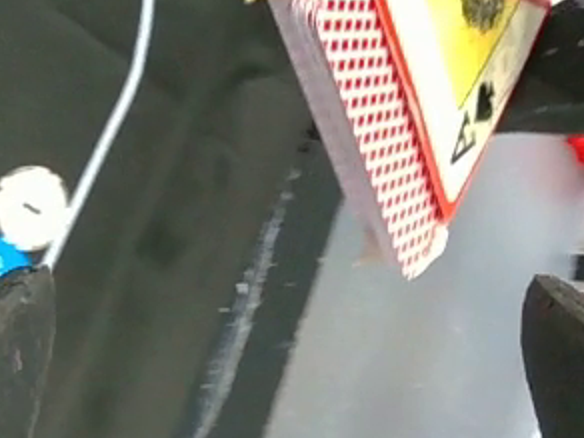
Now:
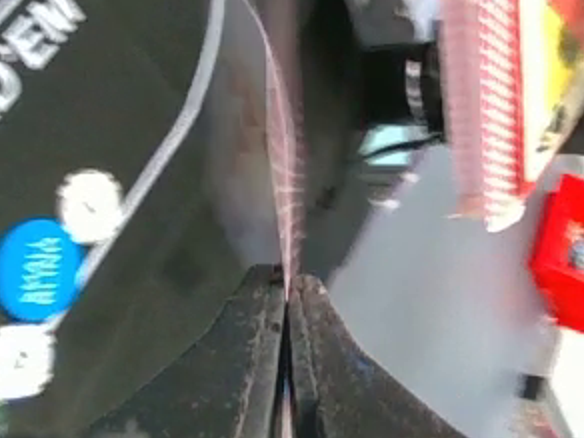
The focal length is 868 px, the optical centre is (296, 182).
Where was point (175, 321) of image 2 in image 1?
[159, 302]
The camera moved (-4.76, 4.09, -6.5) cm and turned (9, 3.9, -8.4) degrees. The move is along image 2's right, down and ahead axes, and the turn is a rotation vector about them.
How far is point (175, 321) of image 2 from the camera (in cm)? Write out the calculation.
Same point in image 1: (159, 302)
Lens distortion: small
Corrected for the turn = (159, 302) rotated by (-9, -3.9, 8.4) degrees = (65, 420)
Disparity in x = 65 - 175 = -110 px
Pixels from centre = 65 - 296 = -231 px
Depth = (focal length · move right - pixels from centre · move ahead) / disparity = (868 · (-4.76) - (-231) · (-6.5)) / (-110) = (-4131.68 - 1501.5) / (-110) = -5633.18 / (-110) = 51.2 cm
